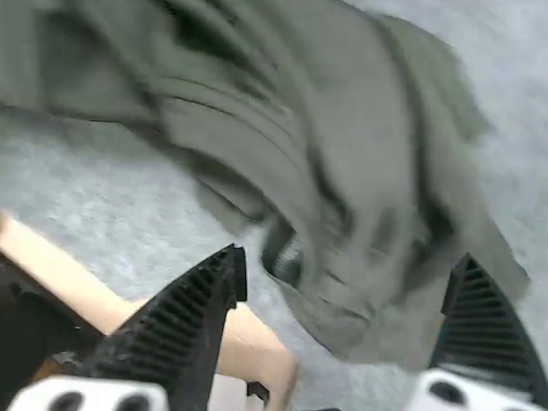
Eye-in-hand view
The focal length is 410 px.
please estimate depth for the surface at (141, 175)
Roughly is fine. Approx. 22 cm
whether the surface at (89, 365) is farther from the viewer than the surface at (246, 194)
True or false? False
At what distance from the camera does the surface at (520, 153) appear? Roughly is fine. Approx. 21 cm
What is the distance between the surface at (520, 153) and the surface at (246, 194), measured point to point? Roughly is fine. Approx. 15 cm
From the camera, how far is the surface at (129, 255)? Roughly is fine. Approx. 25 cm
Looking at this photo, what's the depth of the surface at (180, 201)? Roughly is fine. Approx. 23 cm
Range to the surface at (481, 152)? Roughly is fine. Approx. 22 cm
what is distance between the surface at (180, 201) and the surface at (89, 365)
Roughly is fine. Approx. 15 cm
